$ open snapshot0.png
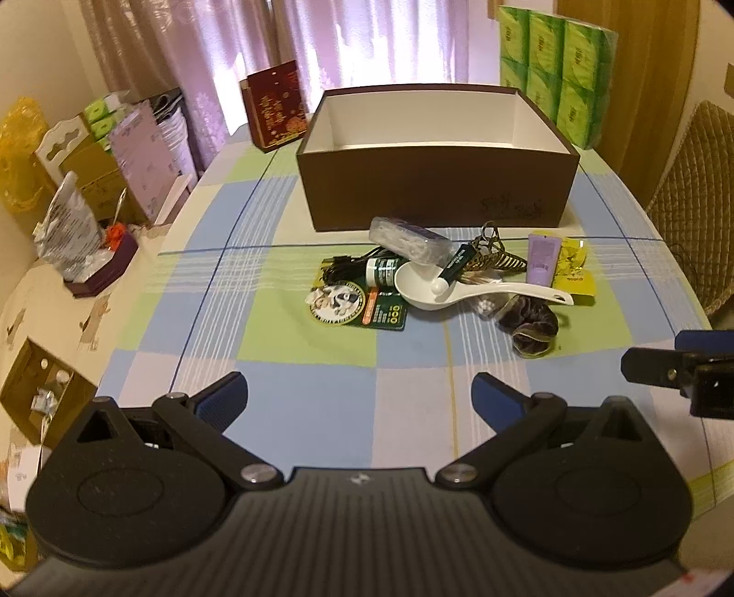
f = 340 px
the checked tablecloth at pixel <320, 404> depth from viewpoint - 304mm
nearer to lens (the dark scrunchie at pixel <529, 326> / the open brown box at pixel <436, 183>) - the dark scrunchie
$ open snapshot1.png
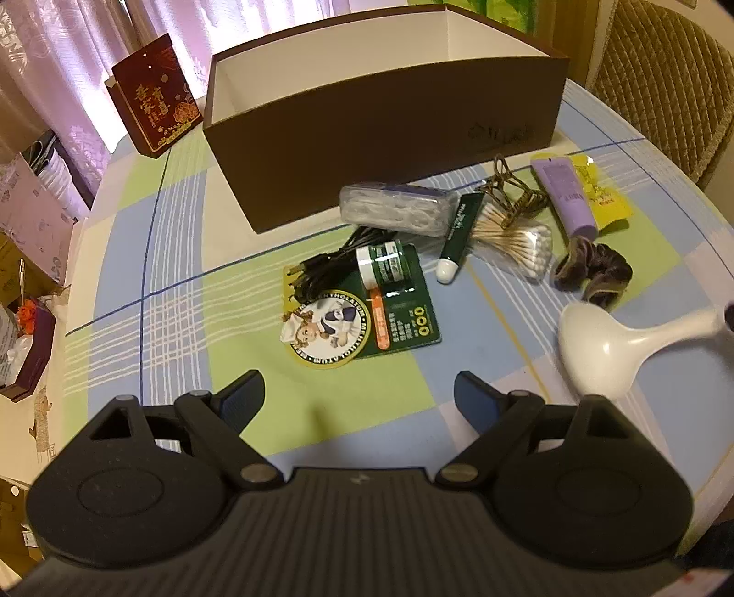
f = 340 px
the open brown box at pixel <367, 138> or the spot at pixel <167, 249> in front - the open brown box at pixel <367, 138>
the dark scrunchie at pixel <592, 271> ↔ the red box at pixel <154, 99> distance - 561mm
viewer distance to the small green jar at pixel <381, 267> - 244mm
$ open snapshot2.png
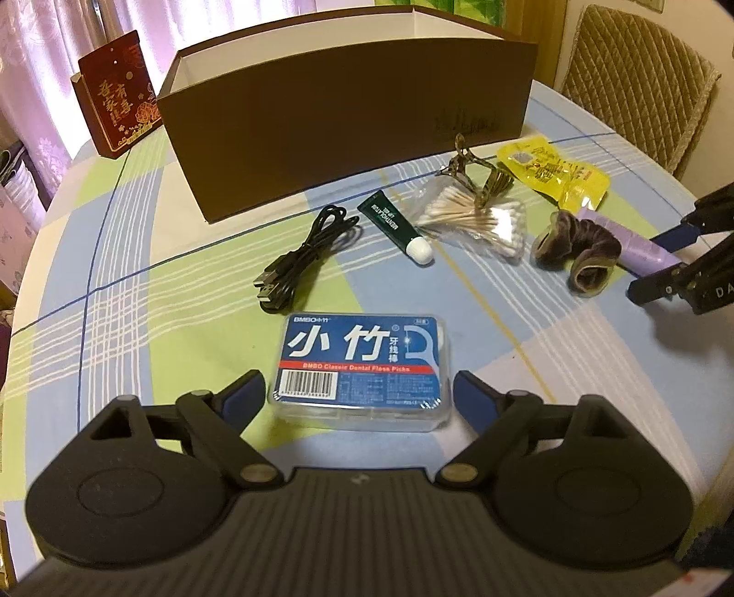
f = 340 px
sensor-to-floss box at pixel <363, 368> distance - 150mm
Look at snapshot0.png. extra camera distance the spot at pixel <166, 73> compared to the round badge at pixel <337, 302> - 903mm
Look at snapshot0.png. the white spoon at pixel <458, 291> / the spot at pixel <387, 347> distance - 96mm
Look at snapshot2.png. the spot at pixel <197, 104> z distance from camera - 190mm
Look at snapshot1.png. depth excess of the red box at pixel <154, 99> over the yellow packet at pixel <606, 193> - 109mm
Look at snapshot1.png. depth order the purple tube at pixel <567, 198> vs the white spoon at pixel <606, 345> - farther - the purple tube
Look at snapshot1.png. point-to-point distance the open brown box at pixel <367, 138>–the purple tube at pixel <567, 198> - 180mm
